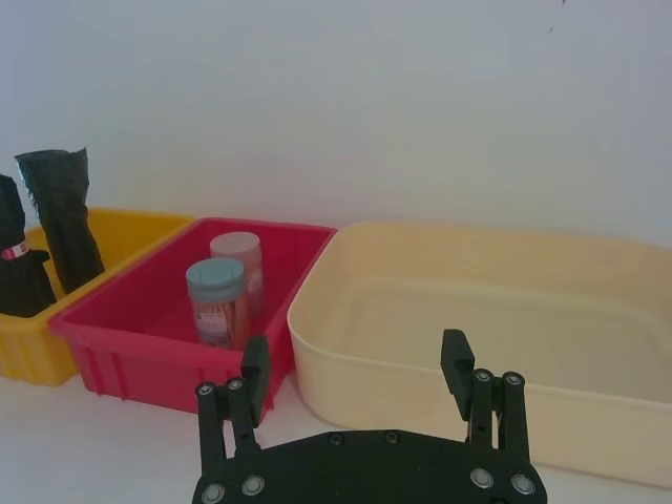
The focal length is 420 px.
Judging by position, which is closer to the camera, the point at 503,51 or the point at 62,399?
the point at 62,399

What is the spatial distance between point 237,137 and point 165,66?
4.65 inches

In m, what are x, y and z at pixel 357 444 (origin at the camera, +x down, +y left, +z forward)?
(0.052, -0.006, 0.110)

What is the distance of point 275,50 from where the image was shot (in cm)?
46.3

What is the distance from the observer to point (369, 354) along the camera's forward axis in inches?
15.19

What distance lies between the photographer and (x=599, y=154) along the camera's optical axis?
1.439 ft

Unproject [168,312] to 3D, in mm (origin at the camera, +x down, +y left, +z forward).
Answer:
(65, 179, 440)

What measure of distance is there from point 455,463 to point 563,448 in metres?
0.21

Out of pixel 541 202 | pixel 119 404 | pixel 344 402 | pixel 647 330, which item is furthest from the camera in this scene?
pixel 541 202

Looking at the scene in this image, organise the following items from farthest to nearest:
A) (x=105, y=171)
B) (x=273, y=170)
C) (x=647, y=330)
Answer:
(x=105, y=171), (x=273, y=170), (x=647, y=330)

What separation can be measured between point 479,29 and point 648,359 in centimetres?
35.5

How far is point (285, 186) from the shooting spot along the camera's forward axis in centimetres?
52.9

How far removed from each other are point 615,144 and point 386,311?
0.30m

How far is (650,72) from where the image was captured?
0.40 m

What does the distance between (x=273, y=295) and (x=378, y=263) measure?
0.13m

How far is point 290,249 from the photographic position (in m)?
0.49

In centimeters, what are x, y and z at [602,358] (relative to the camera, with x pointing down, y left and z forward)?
(9.9, -24.5, 37.9)

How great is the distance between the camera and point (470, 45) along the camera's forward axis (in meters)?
0.42

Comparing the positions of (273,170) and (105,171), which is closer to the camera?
(273,170)

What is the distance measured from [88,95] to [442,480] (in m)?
0.61

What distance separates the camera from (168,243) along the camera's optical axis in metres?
0.44

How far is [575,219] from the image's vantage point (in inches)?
18.56

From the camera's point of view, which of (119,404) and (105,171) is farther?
(105,171)
